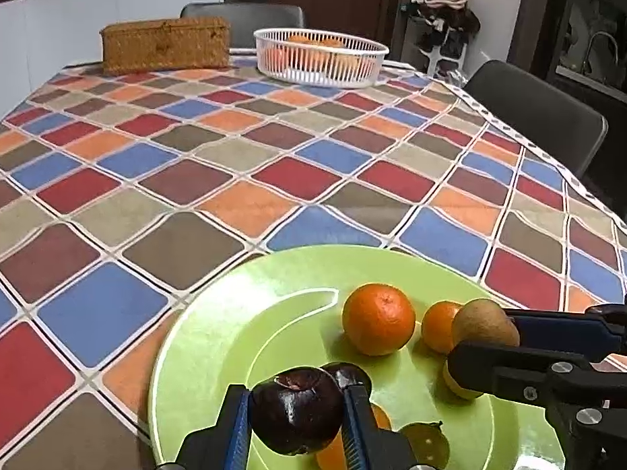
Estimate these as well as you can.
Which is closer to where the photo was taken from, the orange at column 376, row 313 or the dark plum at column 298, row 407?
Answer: The dark plum.
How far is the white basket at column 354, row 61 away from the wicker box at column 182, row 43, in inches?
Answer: 12.9 in.
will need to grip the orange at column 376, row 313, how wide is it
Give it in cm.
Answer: 3.9 cm.
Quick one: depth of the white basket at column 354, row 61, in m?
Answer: 0.669 m.
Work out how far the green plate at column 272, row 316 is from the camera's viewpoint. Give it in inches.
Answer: 9.2 in.
